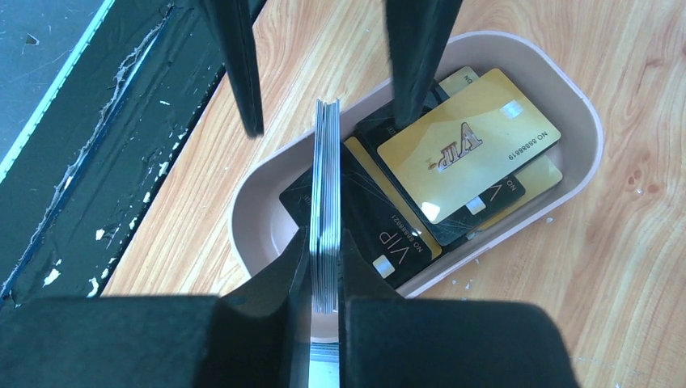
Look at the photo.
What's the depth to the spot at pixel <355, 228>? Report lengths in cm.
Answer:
20 cm
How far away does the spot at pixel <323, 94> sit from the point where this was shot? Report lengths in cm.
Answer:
24 cm
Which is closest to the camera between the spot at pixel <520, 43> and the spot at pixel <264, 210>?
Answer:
the spot at pixel <520, 43>
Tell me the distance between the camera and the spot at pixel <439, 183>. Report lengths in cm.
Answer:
19 cm
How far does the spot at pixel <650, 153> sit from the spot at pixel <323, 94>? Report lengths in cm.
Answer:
20 cm
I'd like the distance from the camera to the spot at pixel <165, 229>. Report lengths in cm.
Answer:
24 cm
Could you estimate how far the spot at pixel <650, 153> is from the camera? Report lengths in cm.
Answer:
20 cm
